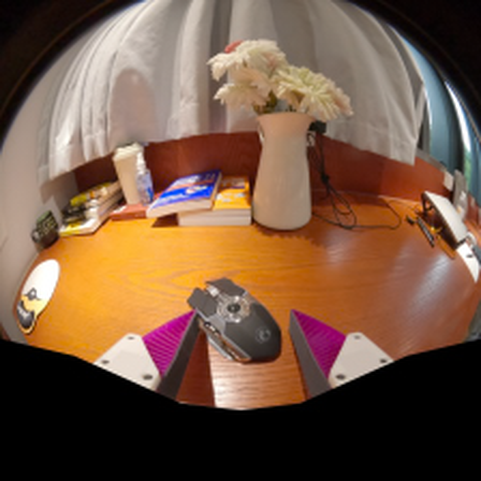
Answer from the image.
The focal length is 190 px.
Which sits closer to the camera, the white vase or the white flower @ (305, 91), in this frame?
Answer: The white flower
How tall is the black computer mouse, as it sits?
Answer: 3.7 centimetres
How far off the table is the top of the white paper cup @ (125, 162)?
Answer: 17.4 centimetres
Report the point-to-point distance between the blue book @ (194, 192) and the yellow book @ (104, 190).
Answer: 27.0 centimetres
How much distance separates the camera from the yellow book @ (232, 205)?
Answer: 37.5 centimetres
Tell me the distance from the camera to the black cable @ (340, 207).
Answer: 44.1 centimetres
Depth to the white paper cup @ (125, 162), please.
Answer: 37.6 centimetres
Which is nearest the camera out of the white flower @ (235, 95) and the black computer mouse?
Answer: The black computer mouse
